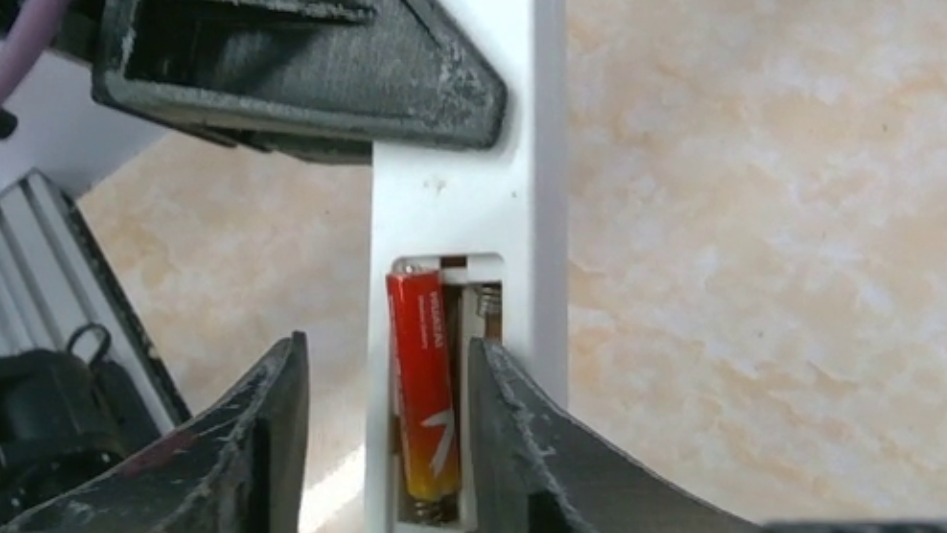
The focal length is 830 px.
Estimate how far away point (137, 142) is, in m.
0.721
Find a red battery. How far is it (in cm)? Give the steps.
Location: (430, 449)
Opposite edges: (413, 267), (436, 519)
Apparent size = √((436 - 413)² + (519 - 267)²) = 253 px
Real size ≈ 4.7 cm
Depth = focal length · real size / apparent size = 830 · 4.7 / 253 = 15.4 cm
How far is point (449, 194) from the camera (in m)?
0.156
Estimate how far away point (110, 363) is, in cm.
57.1
